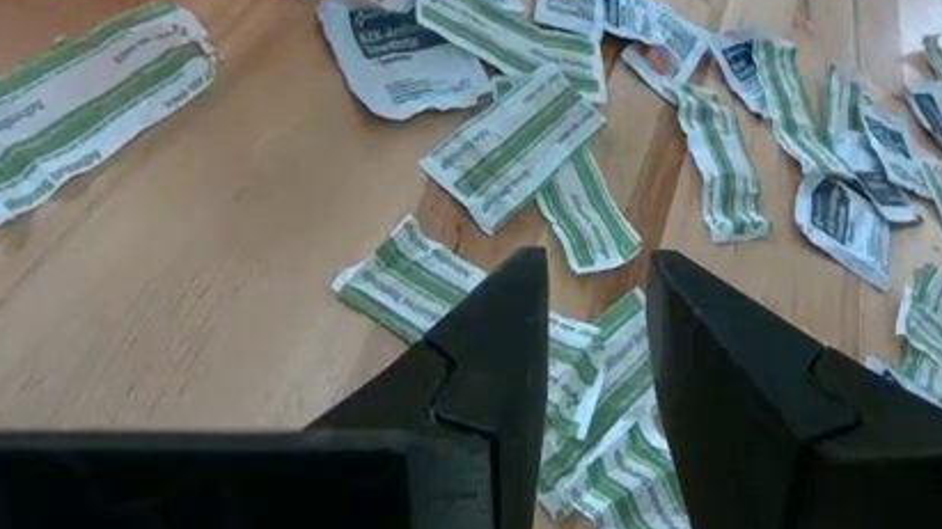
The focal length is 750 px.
The separation between the fingertips and the green-striped adhesive bandage packet at (3,145) measures 6.7 inches.
